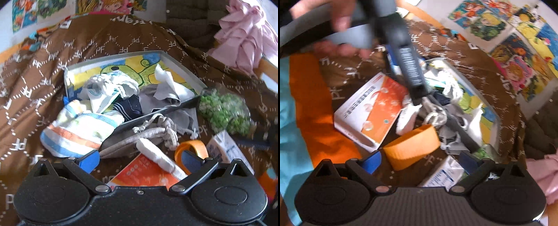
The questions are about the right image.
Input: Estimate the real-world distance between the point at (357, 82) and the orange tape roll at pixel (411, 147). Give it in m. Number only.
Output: 0.157
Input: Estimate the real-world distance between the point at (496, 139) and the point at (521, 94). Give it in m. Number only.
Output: 0.737
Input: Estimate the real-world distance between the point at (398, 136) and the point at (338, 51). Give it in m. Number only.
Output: 0.155
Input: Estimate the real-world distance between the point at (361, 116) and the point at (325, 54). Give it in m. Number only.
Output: 0.094
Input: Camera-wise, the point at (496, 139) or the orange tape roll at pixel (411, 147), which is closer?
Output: orange tape roll at pixel (411, 147)
